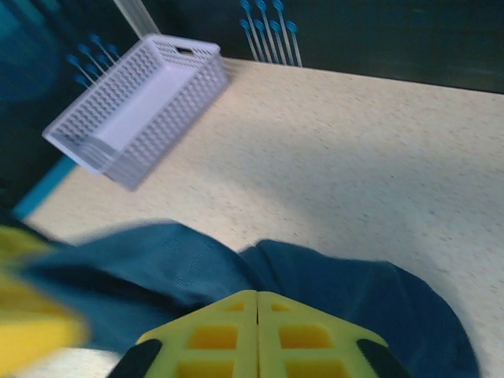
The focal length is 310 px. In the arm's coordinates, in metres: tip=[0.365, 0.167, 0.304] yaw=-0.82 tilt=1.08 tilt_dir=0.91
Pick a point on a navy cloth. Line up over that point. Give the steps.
Navy cloth: pixel (189, 268)
Where the gripper would land: (337, 374)
Offset right in the image ≈ -0.039 m
Offset up in the image ≈ 0.026 m
Image right, in the arm's axes = (cos(yaw), sin(yaw)) = (cos(-0.82), sin(-0.82)) = (0.682, -0.731)
Image up, in the arm's axes = (-sin(yaw), cos(yaw)) = (0.731, 0.682)
Move = offset right × image right + offset up × image up = -0.039 × (0.682, -0.731) + 0.026 × (0.731, 0.682) = (-0.008, 0.046) m
Target = tip + move = (0.365, 0.167) + (-0.008, 0.046) = (0.357, 0.213) m
Length of the move = √((-0.008)² + 0.046²) = 0.047 m
Lined up before the move (within 0.02 m)? 0.047 ≥ 0.02, so no
